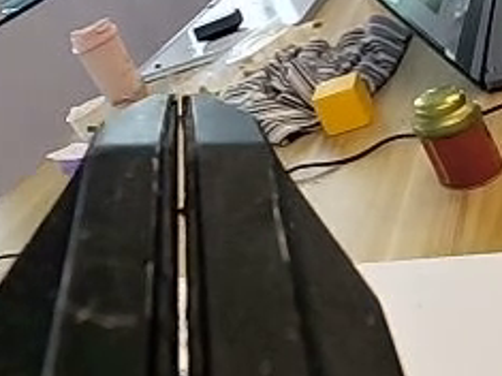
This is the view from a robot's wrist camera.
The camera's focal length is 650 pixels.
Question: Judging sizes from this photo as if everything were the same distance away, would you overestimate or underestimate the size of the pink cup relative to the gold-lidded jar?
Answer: underestimate

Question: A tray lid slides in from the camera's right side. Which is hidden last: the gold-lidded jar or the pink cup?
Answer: the pink cup

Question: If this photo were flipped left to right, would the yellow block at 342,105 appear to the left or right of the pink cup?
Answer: left

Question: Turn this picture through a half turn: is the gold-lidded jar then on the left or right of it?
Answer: left

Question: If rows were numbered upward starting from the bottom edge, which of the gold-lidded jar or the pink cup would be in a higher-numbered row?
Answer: the pink cup

